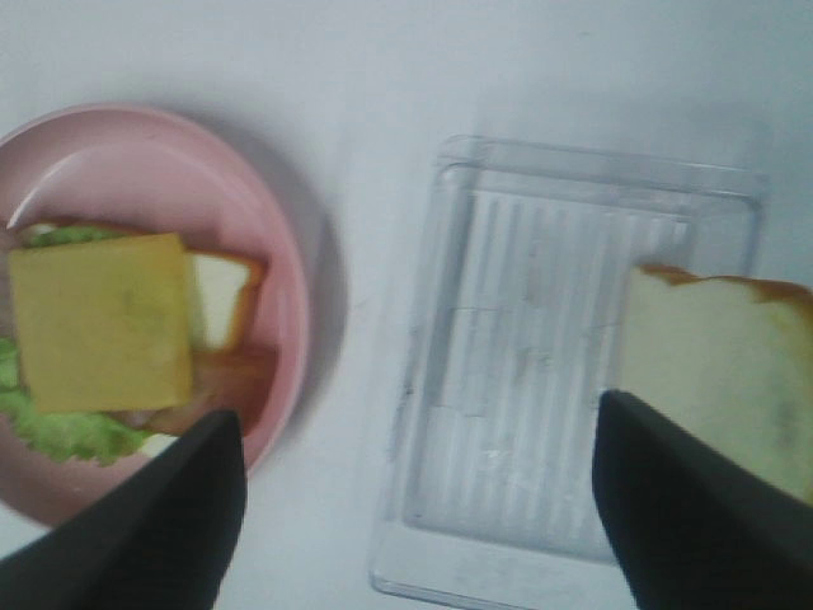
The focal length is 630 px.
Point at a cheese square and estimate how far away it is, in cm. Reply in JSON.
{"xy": [99, 305], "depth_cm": 30.5}
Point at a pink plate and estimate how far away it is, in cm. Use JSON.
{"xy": [134, 165], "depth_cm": 32.4}
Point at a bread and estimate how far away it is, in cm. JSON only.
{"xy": [715, 348], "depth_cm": 22.6}
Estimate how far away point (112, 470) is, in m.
0.33
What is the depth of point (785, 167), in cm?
29.5
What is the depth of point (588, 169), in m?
0.31
